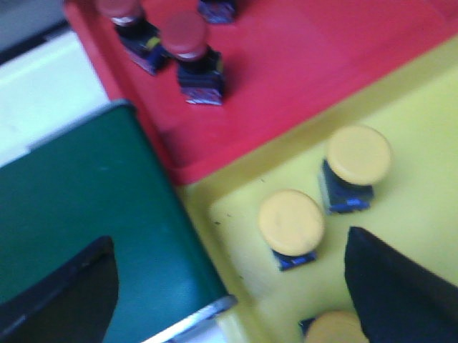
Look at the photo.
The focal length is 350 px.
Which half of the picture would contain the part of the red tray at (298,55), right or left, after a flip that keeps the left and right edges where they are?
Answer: right
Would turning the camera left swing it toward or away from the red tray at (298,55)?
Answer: away from
